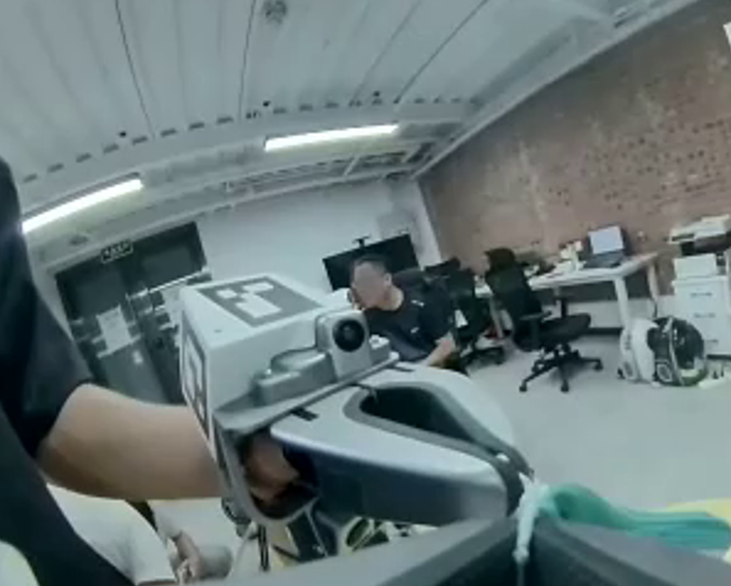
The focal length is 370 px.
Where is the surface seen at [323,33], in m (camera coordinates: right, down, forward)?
(-0.406, -1.772, 2.483)

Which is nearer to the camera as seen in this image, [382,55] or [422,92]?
[382,55]

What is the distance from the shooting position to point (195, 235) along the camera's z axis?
15.484 feet

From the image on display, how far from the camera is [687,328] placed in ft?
5.308

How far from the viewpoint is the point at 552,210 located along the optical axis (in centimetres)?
332.9

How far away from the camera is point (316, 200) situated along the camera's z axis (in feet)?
16.757

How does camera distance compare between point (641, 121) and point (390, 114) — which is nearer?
point (641, 121)

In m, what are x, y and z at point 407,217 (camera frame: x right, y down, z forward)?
(0.564, -1.084, 5.430)

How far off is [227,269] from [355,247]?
160.7 centimetres

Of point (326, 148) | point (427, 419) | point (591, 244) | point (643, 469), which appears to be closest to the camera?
point (427, 419)

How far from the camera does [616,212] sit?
8.699 feet

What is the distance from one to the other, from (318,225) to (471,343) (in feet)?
8.448

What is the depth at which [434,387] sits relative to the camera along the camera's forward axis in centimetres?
17.3

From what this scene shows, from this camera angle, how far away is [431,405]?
6.69 inches

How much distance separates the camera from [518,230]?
386.8 cm

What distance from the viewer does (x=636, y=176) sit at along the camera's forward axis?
239.1 centimetres

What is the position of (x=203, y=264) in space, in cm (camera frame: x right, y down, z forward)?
(-194.2, -34.6, 470.2)

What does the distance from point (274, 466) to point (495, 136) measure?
14.135ft

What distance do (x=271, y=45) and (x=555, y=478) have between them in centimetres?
319.2

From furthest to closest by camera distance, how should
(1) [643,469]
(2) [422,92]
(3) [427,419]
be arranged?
(2) [422,92] → (1) [643,469] → (3) [427,419]

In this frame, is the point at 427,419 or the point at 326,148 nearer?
the point at 427,419

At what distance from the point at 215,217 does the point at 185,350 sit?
4985 millimetres

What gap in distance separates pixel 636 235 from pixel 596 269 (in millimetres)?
526
